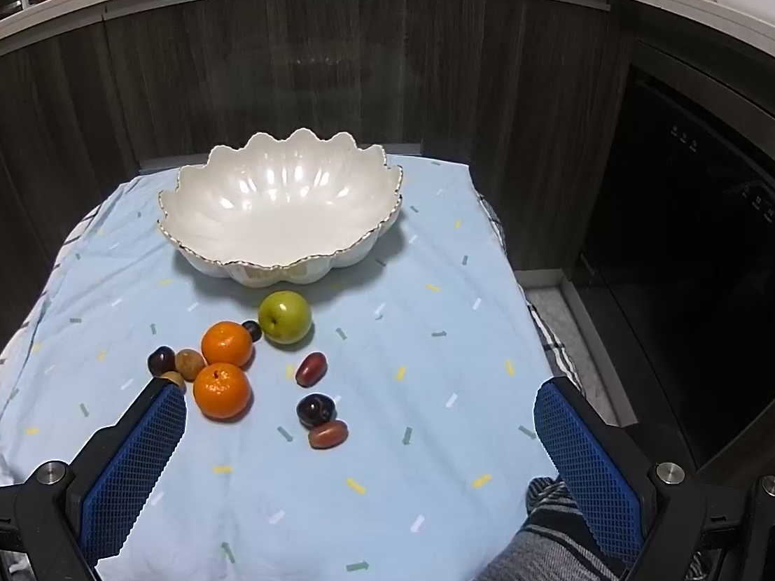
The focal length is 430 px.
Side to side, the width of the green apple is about 5 centimeters.
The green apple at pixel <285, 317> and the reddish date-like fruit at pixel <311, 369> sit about 5 centimeters from each other.
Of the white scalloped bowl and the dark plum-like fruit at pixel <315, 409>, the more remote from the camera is the white scalloped bowl.
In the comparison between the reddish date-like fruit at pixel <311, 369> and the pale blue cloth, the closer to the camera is the pale blue cloth.
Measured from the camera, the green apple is 37 centimeters away.
